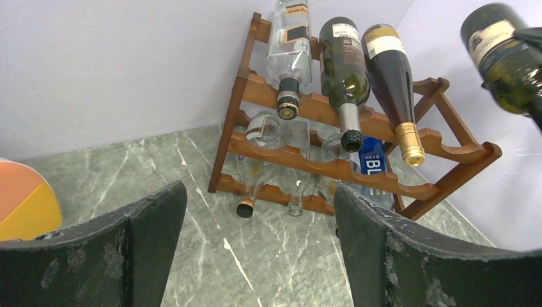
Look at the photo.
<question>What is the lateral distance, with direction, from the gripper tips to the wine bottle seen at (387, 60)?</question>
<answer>20.5 cm right</answer>
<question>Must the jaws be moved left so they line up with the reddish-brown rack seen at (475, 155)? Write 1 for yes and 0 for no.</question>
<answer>0</answer>
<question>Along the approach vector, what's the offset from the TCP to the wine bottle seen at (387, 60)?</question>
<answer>34.9 cm</answer>
